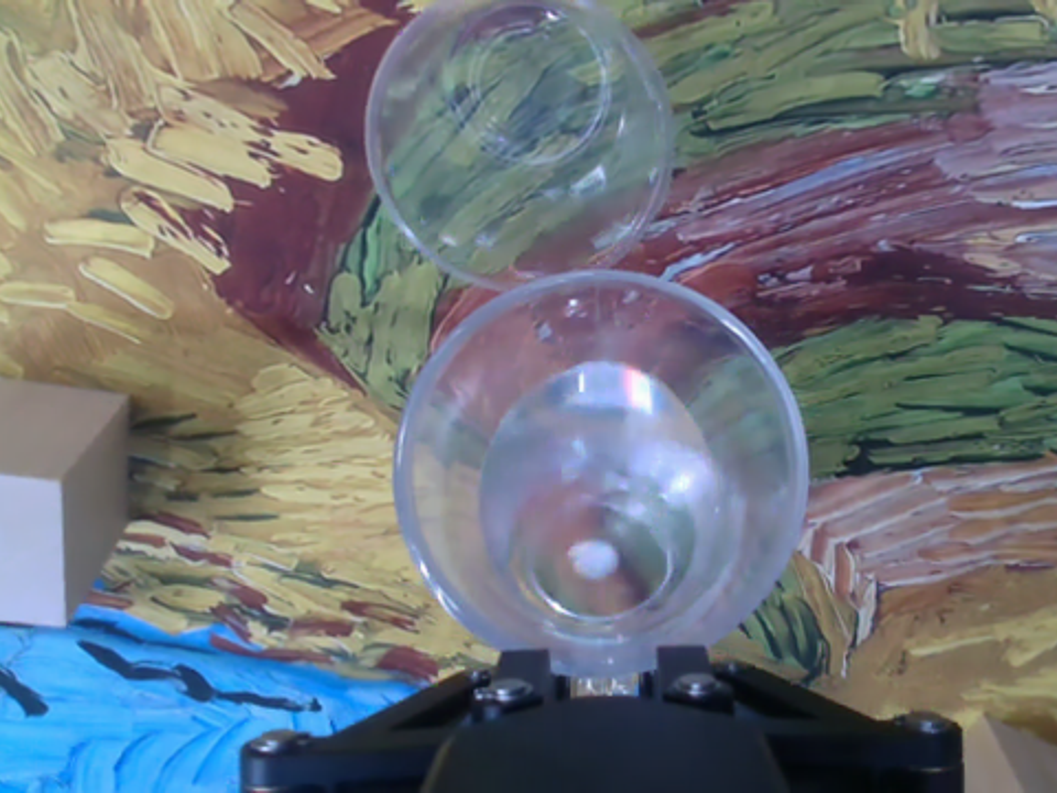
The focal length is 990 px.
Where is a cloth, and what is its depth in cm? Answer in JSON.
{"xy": [1055, 243], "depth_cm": 36.4}
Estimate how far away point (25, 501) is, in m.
0.312
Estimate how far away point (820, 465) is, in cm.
39.8
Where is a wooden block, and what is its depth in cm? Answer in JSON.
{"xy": [9, 496], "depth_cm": 31.2}
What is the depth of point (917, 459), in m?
0.400
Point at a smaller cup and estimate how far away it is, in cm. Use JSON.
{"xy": [520, 133], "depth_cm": 33.2}
